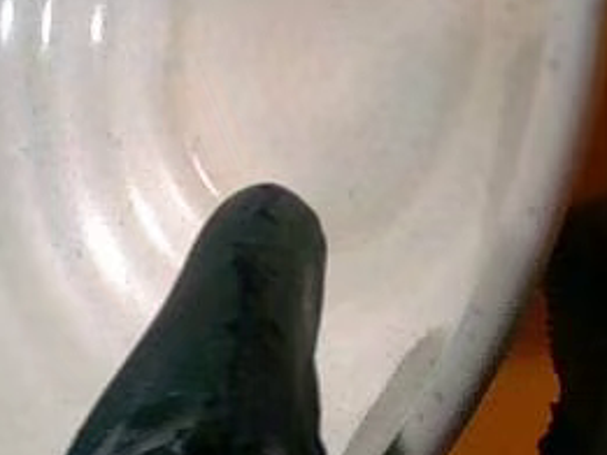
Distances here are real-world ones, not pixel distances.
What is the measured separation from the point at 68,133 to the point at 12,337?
1.48 inches

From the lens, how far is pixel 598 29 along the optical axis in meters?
0.064

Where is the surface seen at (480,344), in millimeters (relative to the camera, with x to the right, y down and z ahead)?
(14, 9, 75)

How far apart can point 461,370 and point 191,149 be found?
0.095 m

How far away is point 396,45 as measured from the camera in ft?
0.433

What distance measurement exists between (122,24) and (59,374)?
6.2 cm

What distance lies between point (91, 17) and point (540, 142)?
12.2 centimetres

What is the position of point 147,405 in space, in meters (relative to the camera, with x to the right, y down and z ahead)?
(-0.011, 0.012, 0.069)

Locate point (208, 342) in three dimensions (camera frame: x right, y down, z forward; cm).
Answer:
(-0.7, 0.8, 7.2)

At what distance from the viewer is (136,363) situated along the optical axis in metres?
0.074

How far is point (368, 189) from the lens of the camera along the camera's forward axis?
137 millimetres

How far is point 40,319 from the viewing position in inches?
6.67

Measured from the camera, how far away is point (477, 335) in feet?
0.245

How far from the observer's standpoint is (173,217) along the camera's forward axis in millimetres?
163

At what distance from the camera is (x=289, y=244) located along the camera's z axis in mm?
84

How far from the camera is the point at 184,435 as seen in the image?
0.215ft
